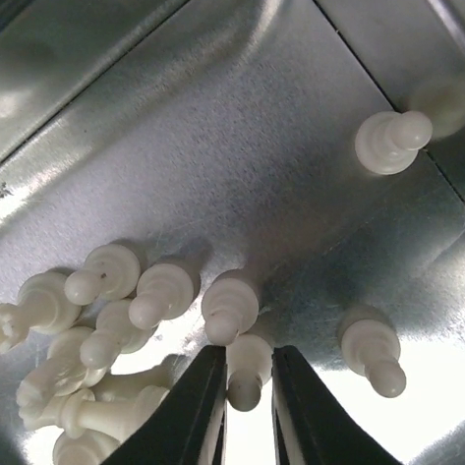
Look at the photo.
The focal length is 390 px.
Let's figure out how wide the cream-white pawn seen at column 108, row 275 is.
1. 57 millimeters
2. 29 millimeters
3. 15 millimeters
3. 15 millimeters
